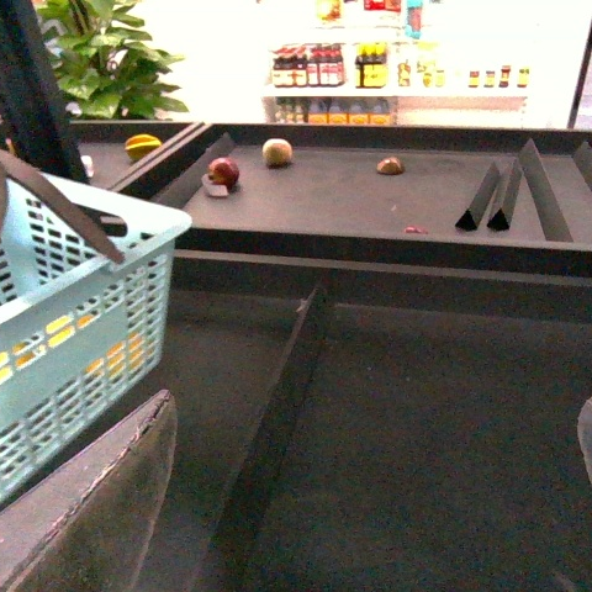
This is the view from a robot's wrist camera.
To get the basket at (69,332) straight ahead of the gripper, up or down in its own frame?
down
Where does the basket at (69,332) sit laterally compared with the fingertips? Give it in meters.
left 0.227
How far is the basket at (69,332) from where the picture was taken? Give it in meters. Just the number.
0.397
